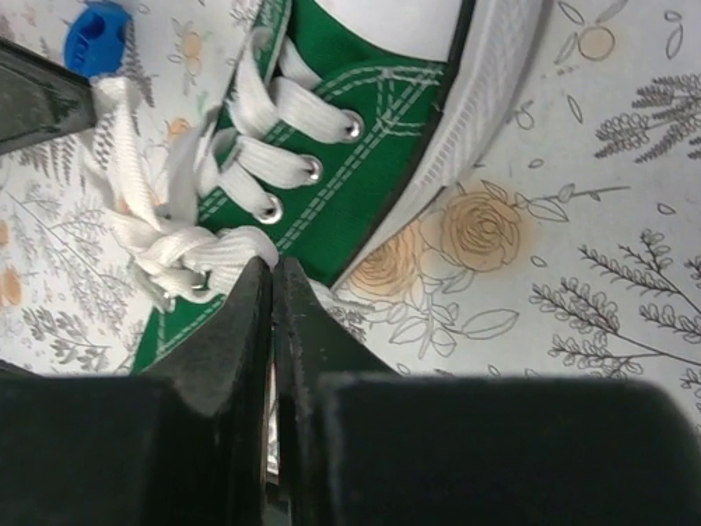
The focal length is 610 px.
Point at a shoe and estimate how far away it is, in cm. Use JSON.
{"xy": [356, 121], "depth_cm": 16.9}
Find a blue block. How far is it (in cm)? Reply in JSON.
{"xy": [95, 39], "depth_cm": 30.1}
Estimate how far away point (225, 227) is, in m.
0.189
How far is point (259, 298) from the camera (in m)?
0.114
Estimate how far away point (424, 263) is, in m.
0.211
